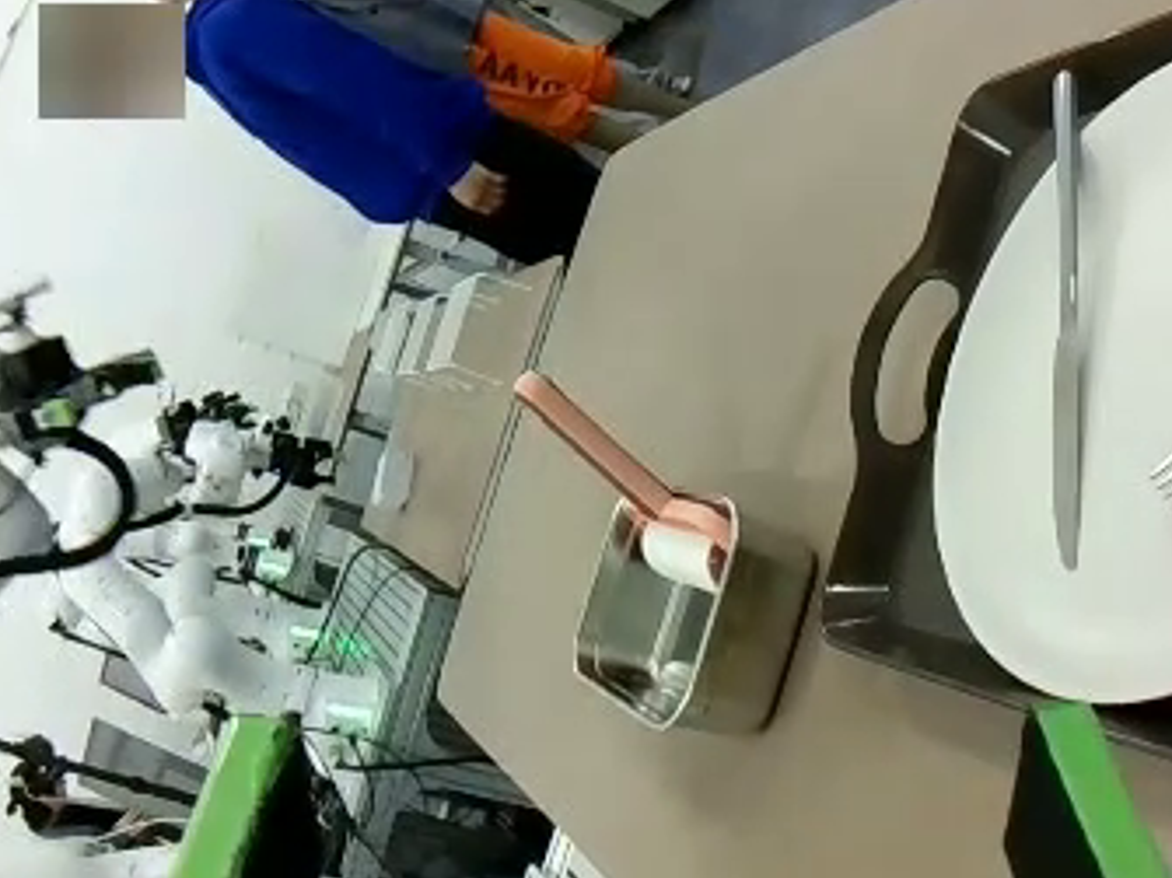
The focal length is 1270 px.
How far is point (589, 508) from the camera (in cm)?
101.4
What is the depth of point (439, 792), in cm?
230.5
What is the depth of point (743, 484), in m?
0.782
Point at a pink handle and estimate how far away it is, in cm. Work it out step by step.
Pixel: (533, 390)
Opposite edges: (520, 378), (665, 510)
Apparent span = √((665 − 520)² + (510 − 378)²) = 196 px
Actual span ≈ 10.9 cm
Distance = focal length × actual span ÷ apparent span = 1270 × 10.9 ÷ 196 = 70.6 cm
